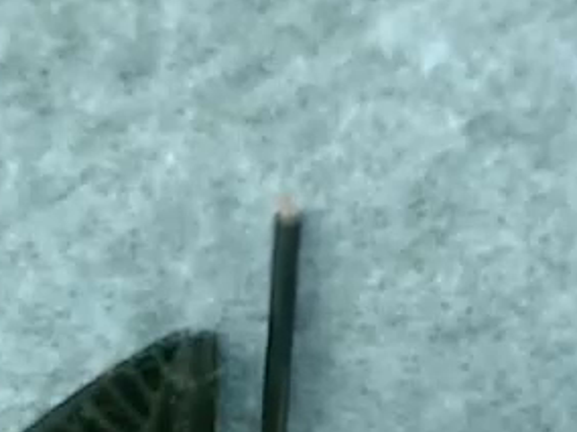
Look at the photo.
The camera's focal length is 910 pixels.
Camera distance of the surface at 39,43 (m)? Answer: 0.10
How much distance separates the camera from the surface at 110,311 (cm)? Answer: 11
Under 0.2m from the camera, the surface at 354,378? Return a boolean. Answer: True
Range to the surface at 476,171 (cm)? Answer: 10
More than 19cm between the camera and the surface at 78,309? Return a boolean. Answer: False
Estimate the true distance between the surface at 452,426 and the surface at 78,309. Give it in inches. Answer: 2
